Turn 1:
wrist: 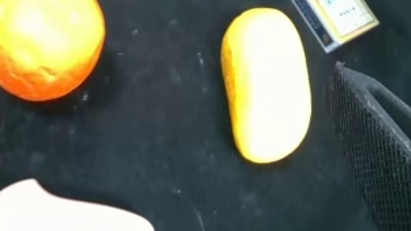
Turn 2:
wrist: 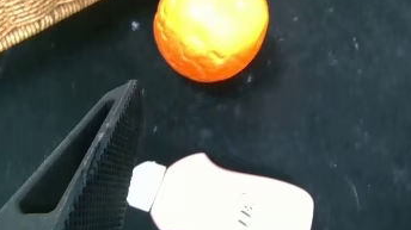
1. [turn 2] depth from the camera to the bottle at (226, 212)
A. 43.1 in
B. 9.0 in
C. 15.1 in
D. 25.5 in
B.
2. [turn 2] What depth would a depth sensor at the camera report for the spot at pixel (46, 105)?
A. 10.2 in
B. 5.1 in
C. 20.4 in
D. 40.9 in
A.
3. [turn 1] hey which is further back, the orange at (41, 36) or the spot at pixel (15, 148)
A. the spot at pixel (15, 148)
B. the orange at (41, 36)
A.
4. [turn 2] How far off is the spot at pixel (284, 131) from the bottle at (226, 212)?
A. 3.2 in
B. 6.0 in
A.
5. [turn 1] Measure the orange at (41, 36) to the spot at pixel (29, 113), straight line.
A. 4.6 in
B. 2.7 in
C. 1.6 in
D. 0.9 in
B.
